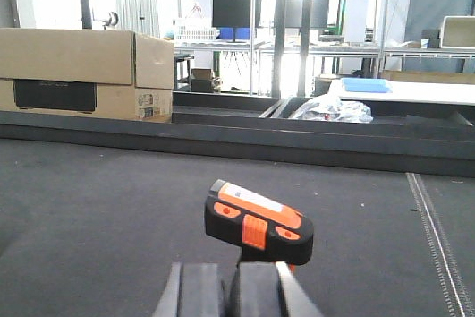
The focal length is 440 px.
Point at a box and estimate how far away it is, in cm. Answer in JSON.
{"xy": [104, 73], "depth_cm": 114.8}
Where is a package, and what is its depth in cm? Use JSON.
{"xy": [322, 108], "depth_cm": 174.3}
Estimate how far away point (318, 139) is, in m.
1.027
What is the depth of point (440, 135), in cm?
121.0
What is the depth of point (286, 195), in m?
0.874
